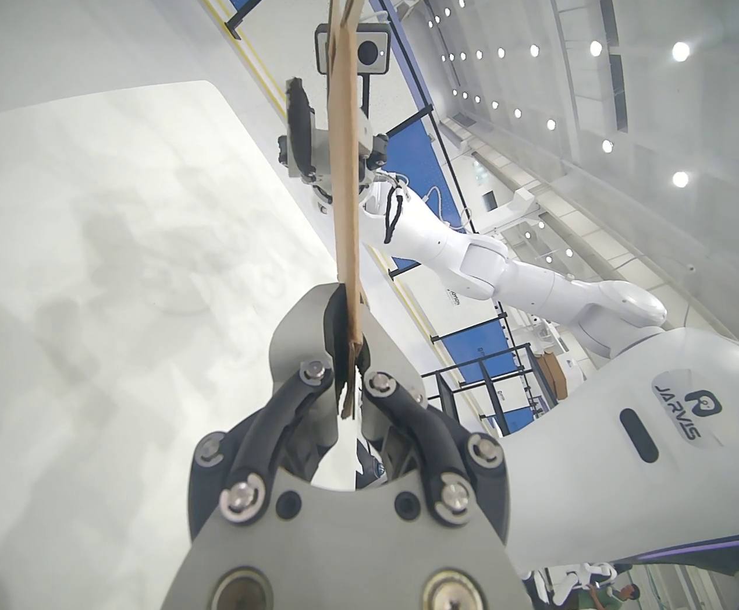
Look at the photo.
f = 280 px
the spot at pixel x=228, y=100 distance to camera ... 172 centimeters
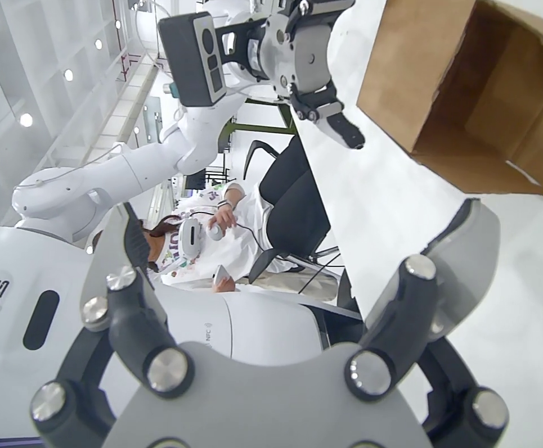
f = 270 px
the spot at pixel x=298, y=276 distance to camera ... 106 centimeters
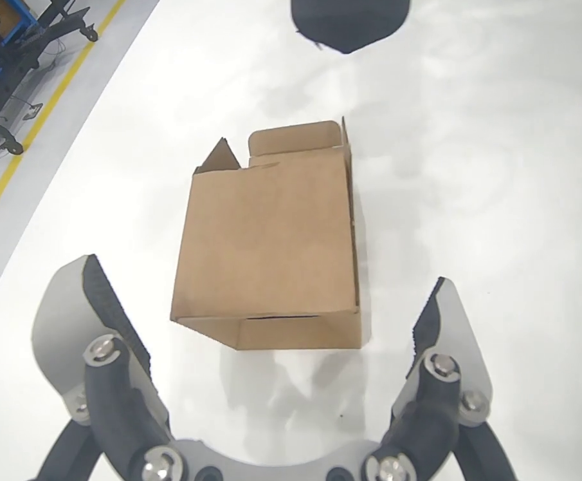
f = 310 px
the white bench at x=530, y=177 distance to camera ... 22 centimeters
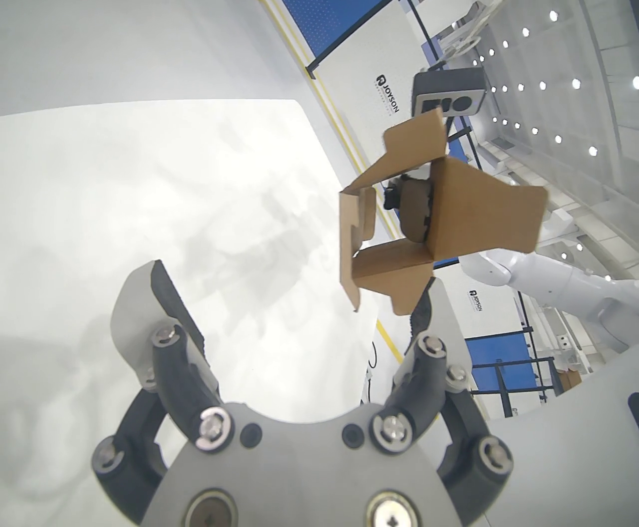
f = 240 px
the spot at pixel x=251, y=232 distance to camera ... 36 centimeters
